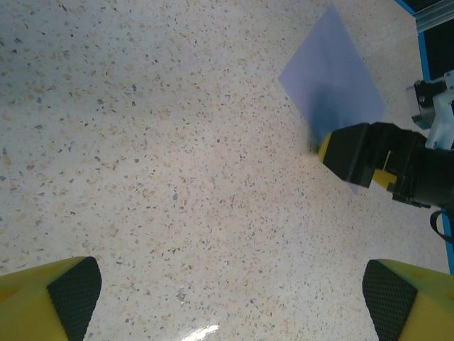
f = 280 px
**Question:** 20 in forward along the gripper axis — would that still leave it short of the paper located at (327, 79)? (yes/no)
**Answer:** no

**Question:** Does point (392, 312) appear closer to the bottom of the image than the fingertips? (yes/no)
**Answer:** Yes.

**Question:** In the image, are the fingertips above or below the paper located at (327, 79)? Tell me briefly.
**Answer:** The fingertips appear below the paper located at (327, 79) in the image.

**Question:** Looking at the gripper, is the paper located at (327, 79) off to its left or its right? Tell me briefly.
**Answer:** The paper located at (327, 79) is positioned to the gripper's right.

